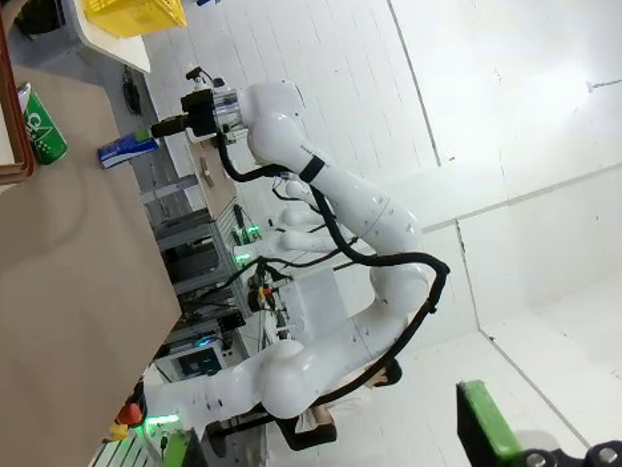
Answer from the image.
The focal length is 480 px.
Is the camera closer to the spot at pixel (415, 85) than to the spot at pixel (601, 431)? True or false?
False
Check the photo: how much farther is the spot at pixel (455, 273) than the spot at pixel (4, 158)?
About 372 cm
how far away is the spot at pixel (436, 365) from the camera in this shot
About 388 cm
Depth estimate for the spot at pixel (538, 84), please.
About 360 cm
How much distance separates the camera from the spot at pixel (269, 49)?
About 358 cm
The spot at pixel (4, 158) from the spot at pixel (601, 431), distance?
About 327 cm
